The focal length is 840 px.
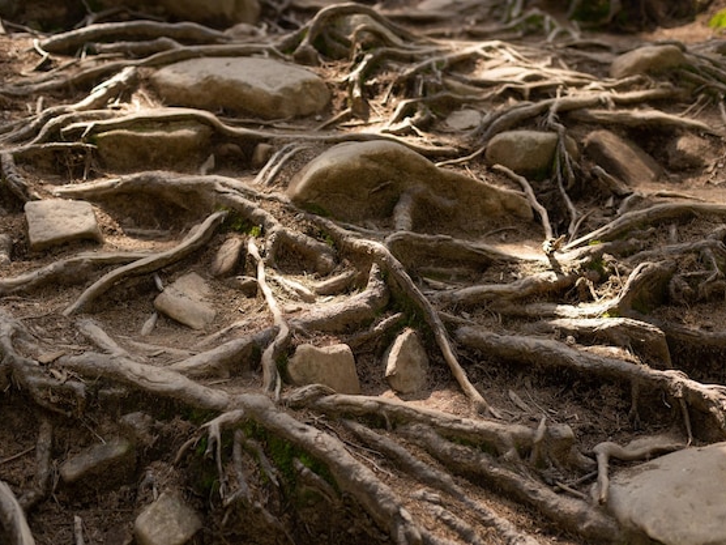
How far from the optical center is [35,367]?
3743 mm

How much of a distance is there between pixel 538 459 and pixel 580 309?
4.02 feet

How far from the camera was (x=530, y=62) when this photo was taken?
7.80 m

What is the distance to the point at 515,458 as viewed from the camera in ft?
12.6

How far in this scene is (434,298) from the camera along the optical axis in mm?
4779

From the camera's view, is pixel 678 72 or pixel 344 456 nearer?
pixel 344 456

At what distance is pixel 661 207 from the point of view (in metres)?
5.62

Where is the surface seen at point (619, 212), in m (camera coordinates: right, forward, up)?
(1.77, 5.77, 0.41)

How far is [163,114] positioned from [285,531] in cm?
339

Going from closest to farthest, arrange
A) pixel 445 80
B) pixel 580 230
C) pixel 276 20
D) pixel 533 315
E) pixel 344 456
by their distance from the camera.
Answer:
pixel 344 456, pixel 533 315, pixel 580 230, pixel 445 80, pixel 276 20

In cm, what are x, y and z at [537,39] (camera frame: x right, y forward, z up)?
(194, 931, 259)

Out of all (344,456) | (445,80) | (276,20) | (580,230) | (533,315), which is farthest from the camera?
(276,20)

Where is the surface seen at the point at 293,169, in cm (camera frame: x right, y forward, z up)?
(-47, 567, 70)

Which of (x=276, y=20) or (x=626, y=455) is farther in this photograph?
(x=276, y=20)

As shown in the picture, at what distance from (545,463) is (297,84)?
3780mm

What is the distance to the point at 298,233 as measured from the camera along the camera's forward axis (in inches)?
197

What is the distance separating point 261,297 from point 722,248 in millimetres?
2954

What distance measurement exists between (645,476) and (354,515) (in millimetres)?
1357

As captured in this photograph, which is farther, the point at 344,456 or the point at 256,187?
the point at 256,187

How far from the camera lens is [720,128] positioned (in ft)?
22.3

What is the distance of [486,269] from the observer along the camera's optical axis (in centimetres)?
522

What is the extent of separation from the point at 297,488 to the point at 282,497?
0.07 m

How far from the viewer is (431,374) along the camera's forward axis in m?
4.45
